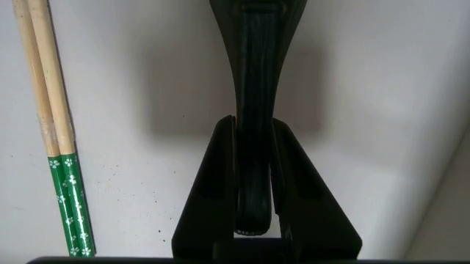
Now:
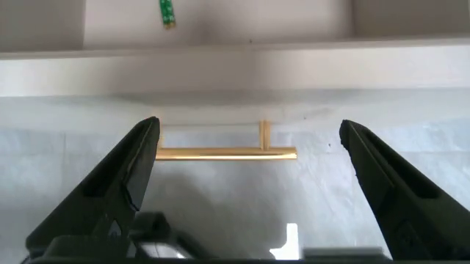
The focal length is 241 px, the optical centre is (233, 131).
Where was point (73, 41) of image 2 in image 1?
out of view
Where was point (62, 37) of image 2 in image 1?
out of view
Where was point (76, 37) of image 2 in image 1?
out of view
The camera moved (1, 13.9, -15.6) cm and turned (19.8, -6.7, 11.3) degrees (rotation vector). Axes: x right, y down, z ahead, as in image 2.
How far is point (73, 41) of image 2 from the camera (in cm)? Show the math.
Same point in image 1: out of view, so can't triangulate
Depth ≈ 29.6 cm
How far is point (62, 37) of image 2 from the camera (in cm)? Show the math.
Same point in image 1: out of view, so can't triangulate
Depth ≈ 27.5 cm
